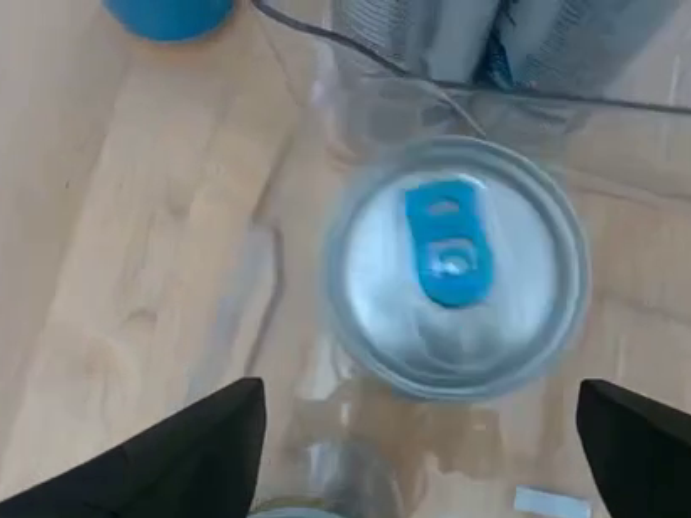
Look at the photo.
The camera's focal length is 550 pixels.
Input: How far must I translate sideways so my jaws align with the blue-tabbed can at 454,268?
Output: Probably 0.3 centimeters right.
